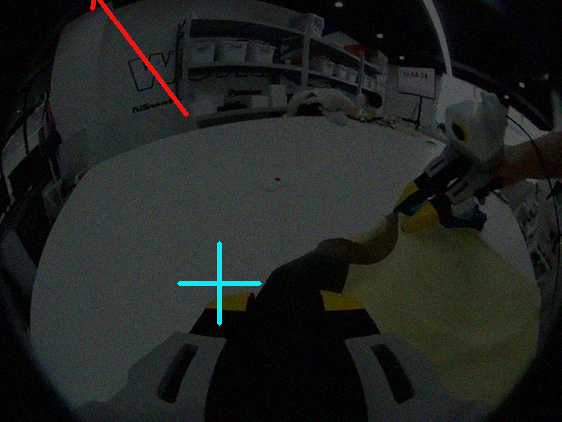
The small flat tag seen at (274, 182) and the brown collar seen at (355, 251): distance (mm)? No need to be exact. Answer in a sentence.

The 3D distance between the small flat tag seen at (274, 182) and the brown collar seen at (355, 251) comes to 173 millimeters.

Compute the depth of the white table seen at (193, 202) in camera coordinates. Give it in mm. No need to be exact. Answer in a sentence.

From the look of it, the white table seen at (193, 202) is 230 millimeters from the camera.

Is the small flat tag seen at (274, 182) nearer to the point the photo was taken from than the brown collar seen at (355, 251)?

No

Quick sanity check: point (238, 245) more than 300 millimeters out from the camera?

No

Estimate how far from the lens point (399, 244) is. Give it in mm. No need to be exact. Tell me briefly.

Along the camera's viewing axis, point (399, 244) is 173 millimeters out.

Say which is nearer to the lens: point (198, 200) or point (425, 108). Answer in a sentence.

In the depth comparison of point (198, 200) and point (425, 108), the closer one is point (198, 200).

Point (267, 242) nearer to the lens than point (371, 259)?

No

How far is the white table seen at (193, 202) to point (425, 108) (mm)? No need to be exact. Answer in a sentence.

As the crow flies, the white table seen at (193, 202) to point (425, 108) is 5705 millimeters.

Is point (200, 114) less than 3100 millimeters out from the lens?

Yes

